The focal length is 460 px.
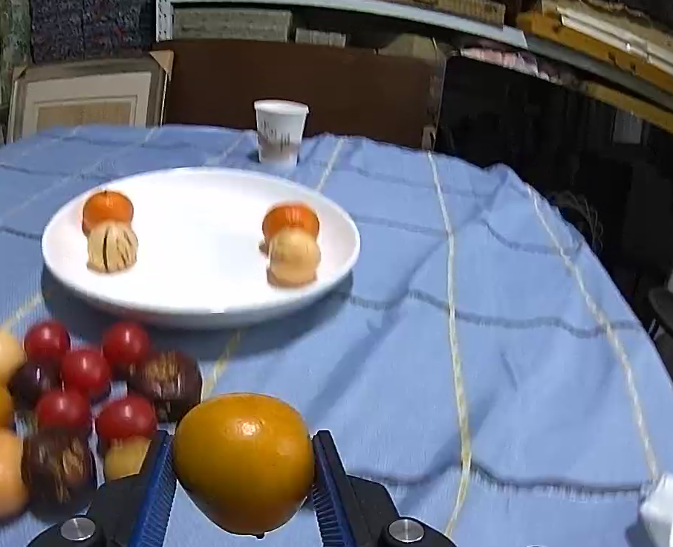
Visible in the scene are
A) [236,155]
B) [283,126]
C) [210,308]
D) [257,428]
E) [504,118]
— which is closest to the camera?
[257,428]

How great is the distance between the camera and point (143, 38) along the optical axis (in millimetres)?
1381

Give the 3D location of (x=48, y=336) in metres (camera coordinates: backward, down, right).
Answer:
(-0.232, 0.035, -0.170)

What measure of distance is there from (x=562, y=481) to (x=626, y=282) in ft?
5.009

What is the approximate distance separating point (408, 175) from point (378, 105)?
2.619 feet

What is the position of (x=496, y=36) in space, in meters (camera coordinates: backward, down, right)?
(-1.272, -0.758, 0.543)

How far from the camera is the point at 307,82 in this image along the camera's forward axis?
1362mm

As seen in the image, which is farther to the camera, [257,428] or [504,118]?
[504,118]

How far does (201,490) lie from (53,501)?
11.1 cm

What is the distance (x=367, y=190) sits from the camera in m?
0.582

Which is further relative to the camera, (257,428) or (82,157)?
(82,157)

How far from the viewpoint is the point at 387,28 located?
4.471 ft

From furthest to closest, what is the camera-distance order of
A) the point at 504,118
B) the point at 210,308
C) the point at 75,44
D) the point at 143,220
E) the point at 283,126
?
the point at 75,44
the point at 504,118
the point at 283,126
the point at 143,220
the point at 210,308

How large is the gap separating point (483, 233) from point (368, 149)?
0.319 metres

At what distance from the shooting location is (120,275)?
0.325 metres

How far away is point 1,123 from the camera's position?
1.363 m

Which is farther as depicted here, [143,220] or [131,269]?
[143,220]

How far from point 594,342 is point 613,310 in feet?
0.216

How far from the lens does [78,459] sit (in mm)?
168

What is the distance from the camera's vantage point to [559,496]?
21.6 cm

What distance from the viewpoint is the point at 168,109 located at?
1393mm

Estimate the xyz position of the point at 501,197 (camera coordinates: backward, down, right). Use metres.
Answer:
(-0.597, -0.107, 0.228)

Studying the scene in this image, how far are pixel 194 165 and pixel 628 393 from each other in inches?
22.25
